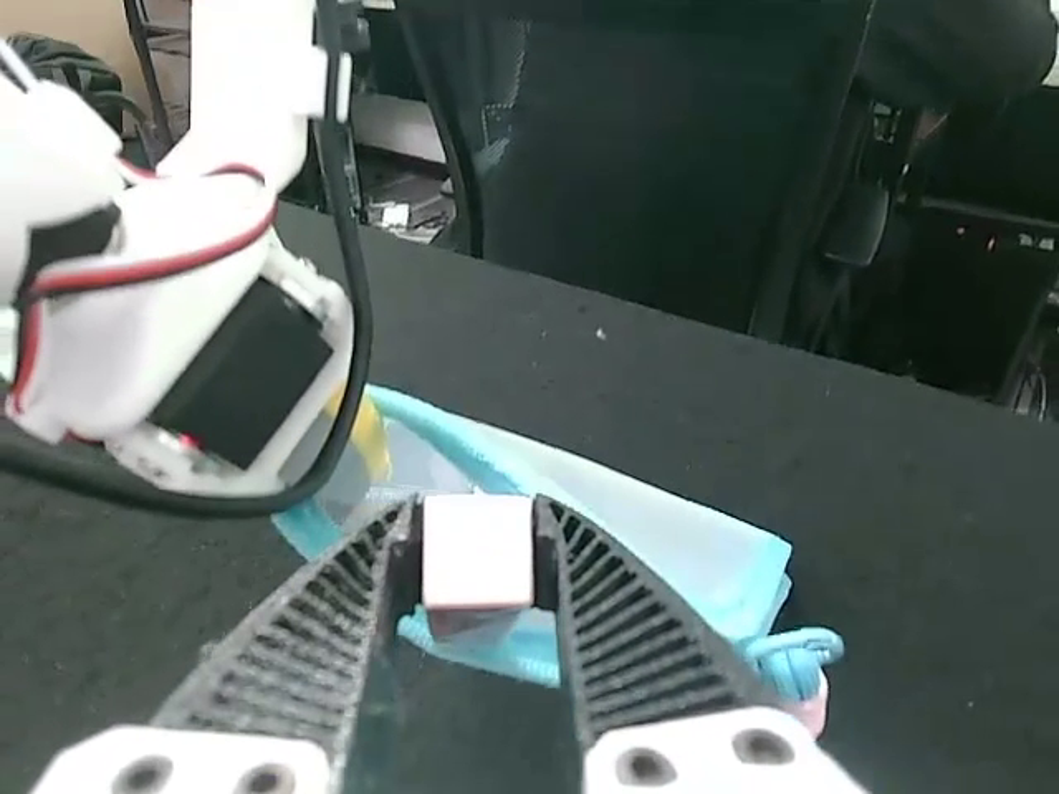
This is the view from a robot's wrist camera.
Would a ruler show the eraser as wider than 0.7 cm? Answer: Yep
